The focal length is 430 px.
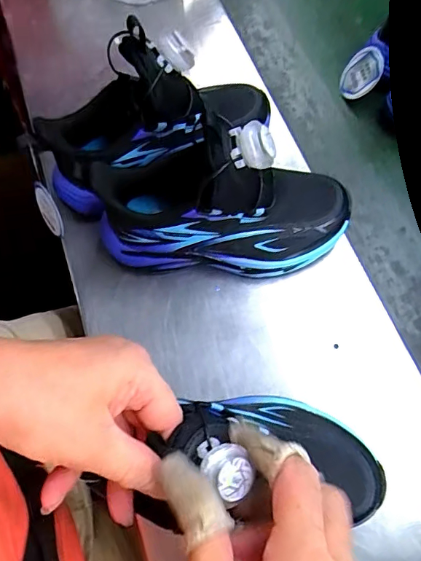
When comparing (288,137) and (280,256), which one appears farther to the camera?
(288,137)

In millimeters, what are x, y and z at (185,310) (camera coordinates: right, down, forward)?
(-21, 25, 365)

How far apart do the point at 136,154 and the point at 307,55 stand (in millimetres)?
266

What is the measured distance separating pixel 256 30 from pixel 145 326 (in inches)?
14.77

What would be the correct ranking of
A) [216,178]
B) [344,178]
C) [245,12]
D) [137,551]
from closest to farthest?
[216,178], [137,551], [344,178], [245,12]

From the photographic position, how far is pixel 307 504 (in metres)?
0.186

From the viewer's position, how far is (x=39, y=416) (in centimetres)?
18.1

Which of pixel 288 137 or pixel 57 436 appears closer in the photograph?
pixel 57 436

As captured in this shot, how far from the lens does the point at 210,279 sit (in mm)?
371

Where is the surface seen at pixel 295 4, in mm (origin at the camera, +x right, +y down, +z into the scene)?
(102, -332, 520)

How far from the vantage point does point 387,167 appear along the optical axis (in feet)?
1.428

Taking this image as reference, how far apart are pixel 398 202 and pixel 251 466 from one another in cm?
30.2

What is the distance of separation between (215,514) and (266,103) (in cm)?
34.0

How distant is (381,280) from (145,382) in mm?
256

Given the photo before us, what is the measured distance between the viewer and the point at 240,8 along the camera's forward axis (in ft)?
1.759

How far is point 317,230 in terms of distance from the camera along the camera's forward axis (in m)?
0.345

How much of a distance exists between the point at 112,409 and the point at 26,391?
0.141 ft

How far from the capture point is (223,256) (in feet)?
1.139

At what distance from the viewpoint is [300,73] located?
0.478m

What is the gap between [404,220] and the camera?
15.96 inches

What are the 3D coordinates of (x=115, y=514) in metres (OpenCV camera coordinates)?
(-0.051, 0.126, 0.234)

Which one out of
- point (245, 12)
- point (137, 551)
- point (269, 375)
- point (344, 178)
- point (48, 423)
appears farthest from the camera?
point (245, 12)

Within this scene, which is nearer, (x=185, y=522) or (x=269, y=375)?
(x=185, y=522)
